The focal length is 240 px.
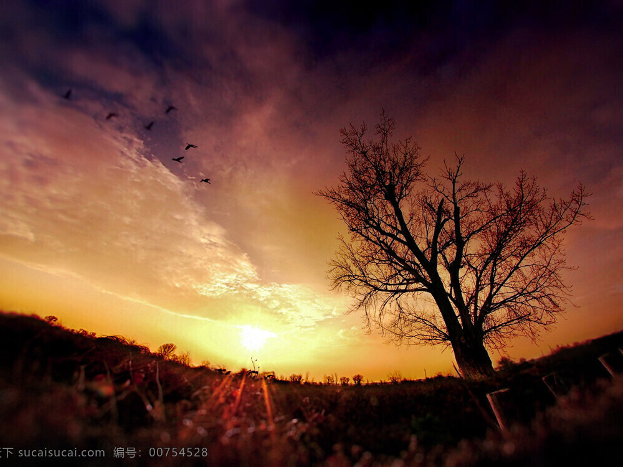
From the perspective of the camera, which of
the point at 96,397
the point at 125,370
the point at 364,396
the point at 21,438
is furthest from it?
the point at 364,396

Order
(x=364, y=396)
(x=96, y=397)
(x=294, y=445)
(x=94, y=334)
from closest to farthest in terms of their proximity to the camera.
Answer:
(x=294, y=445) → (x=96, y=397) → (x=364, y=396) → (x=94, y=334)

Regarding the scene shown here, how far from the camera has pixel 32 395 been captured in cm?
312

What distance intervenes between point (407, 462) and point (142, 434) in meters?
2.80

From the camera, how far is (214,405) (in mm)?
4153

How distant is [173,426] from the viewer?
3.16 meters

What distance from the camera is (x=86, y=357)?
5036 mm

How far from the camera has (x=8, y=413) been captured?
256 cm

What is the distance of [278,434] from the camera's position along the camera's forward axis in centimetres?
330

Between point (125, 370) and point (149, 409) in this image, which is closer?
point (149, 409)

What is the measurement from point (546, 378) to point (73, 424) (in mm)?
7437

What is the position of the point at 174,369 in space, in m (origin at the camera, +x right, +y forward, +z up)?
(-3.21, 6.29, -3.36)

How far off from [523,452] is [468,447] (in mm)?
540

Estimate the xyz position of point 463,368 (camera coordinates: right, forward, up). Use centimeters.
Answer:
(485, 700, -427)

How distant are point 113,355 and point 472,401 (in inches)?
301

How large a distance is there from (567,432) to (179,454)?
3586 millimetres

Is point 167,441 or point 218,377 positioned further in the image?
point 218,377

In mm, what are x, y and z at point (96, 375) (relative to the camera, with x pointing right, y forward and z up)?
(-3471, 4415, -2387)

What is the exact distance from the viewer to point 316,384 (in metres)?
8.07

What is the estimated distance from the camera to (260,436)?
10.0ft

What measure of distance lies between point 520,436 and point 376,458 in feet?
5.72

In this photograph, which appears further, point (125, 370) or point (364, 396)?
point (364, 396)

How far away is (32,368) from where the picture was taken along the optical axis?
4.01 meters
